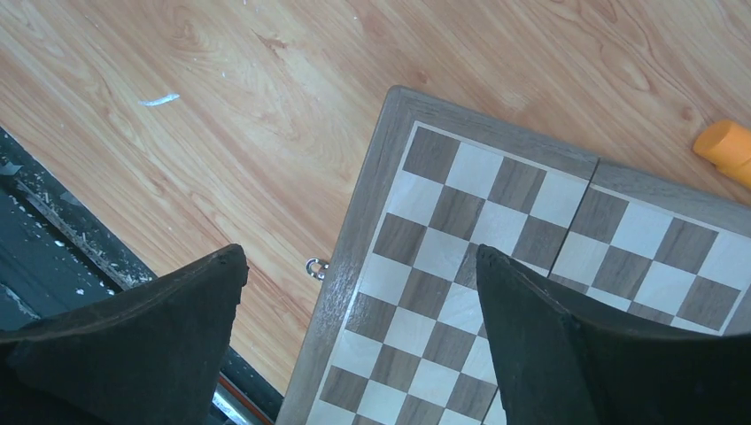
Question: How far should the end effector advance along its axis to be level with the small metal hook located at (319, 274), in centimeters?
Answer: around 7 centimeters

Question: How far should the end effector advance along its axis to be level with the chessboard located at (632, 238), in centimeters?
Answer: around 6 centimeters

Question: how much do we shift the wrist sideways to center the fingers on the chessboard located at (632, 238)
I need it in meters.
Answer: 0.18 meters to the right

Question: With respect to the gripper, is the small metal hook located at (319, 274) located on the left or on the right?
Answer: left

